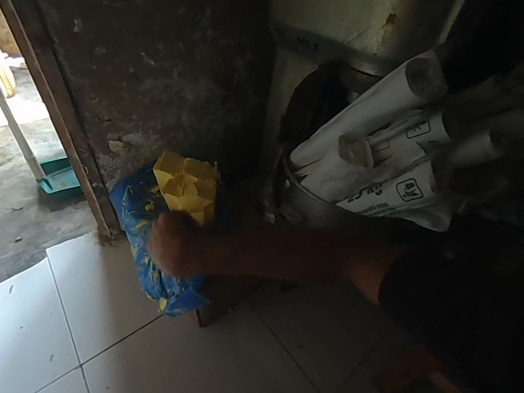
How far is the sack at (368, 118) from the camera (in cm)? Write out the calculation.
Endpoints: (289, 156), (442, 69)
True size ≈ 32.9 cm
Size in pixels = sqrt((442 - 289)^2 + (156 - 69)^2) = 176 px
Focal length ≈ 270 px
Depth = focal length * true size / size in pixels = 270 * 32.9 / 176 = 50.5 cm
